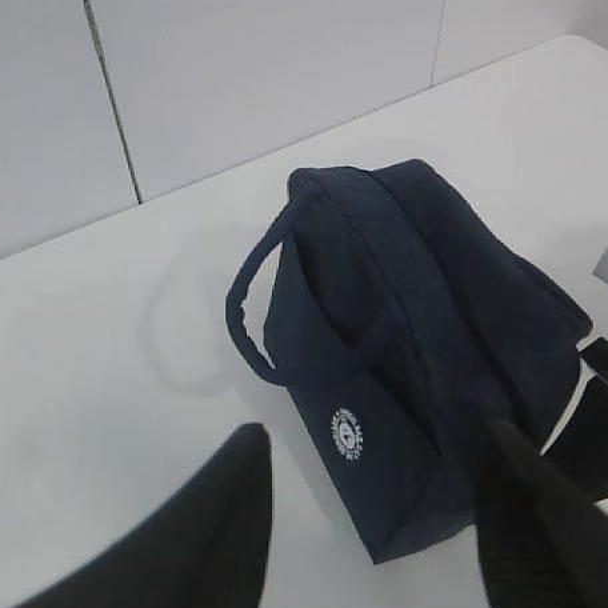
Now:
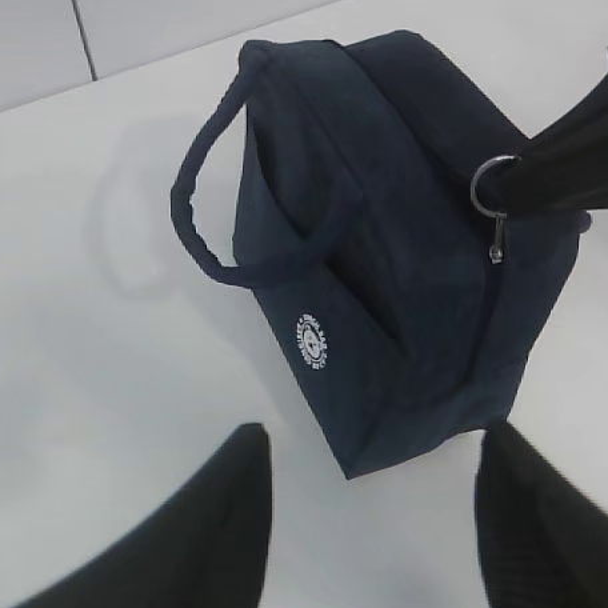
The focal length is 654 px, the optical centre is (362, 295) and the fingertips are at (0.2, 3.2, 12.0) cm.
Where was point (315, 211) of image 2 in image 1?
[360, 323]
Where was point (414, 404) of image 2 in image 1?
[443, 502]
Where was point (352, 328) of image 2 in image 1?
[391, 427]
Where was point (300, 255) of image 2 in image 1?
[346, 360]
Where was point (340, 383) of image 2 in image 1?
[373, 475]
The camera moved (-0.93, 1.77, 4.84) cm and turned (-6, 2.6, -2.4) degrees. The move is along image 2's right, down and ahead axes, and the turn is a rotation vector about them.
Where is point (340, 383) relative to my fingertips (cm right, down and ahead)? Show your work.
Same point in image 1: (373, 475)
Lens distortion: small, but the point shifts too little to triangulate reliably
Depth by eye ≈ 37.2 cm
Right of the camera = (x - centre x) · depth / focal length = (340 - 362) · 37.2 / 654 = -1.3 cm
Down from the camera = (y - centre y) · depth / focal length = (383 - 295) · 37.2 / 654 = 5.0 cm
From the fingertips = (right, down, depth) - fingertips = (-1.3, 5.0, 37.2) - (0.2, 3.2, 12.0) = (-1.5, 1.8, 25.2) cm
Would closing now pinch that exact spot? no
